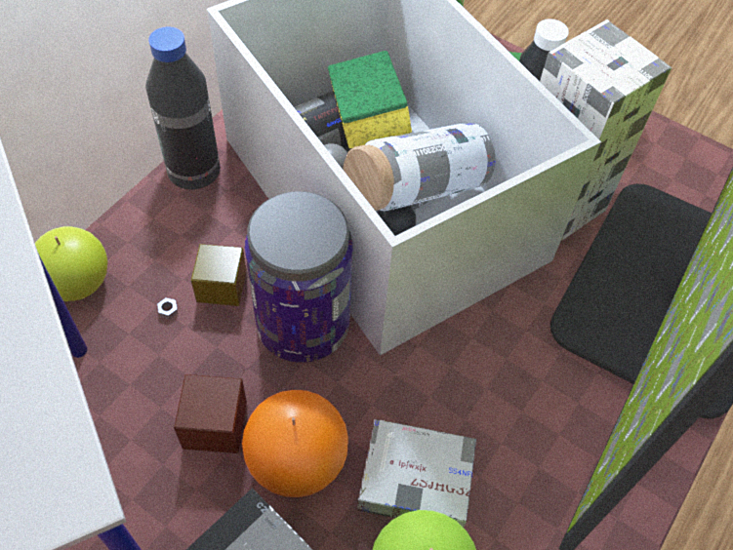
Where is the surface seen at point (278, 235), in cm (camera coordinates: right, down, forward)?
(-6.7, -3.0, 62.3)

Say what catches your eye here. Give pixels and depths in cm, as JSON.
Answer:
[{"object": "jar", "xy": [421, 165], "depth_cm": 71.6}, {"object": "box", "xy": [417, 472], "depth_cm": 64.8}, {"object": "nut", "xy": [165, 304], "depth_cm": 75.0}]

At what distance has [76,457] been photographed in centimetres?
40.6

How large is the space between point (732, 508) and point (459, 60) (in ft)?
3.63

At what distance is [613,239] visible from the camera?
2.634 ft

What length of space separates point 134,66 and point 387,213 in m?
0.42

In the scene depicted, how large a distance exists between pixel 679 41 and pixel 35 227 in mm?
1794

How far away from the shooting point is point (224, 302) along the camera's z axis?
75.2 cm

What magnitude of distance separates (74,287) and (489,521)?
40.4 cm

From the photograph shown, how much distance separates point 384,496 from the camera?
0.64 meters

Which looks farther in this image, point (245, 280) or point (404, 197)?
point (245, 280)

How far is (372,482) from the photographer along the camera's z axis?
64.3cm

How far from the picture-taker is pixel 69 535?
38.5 cm

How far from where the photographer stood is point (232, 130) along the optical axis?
83.0cm

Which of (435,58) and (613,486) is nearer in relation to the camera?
(613,486)

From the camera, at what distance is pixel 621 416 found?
1.936ft

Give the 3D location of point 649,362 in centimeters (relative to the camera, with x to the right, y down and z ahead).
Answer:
(20.3, 6.3, 59.1)
